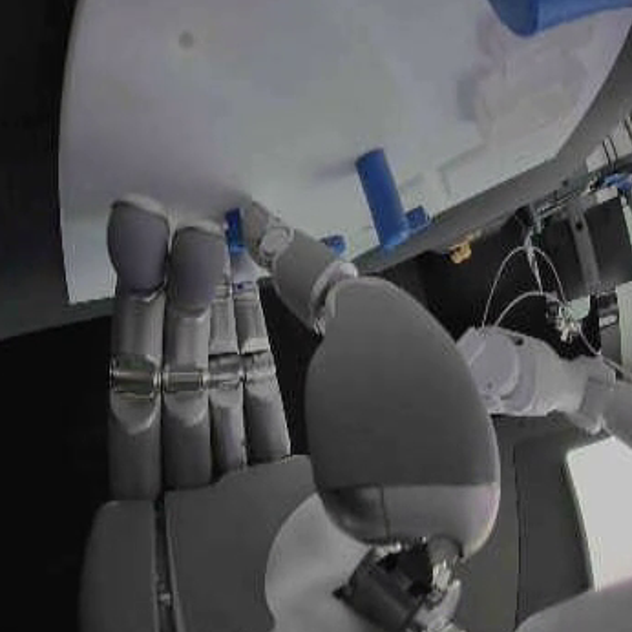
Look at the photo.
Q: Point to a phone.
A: I can't find the phone in this picture.
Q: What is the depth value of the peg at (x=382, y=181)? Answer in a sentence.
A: That's 114 millimeters.
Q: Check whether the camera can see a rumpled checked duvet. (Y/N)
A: N
